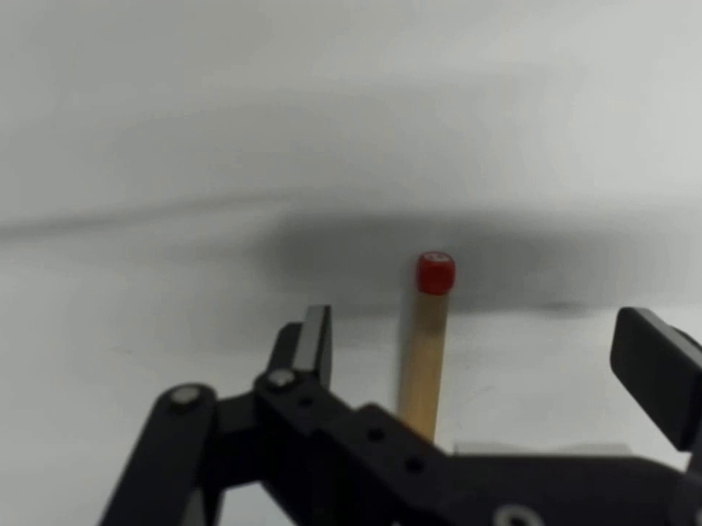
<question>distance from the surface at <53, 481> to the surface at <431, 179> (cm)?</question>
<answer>That's roughly 19.7 cm.</answer>
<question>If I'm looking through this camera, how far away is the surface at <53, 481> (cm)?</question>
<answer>Somewhere near 22.6 cm.</answer>
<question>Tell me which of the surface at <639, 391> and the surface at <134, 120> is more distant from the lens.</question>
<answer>The surface at <134, 120> is deeper.</answer>
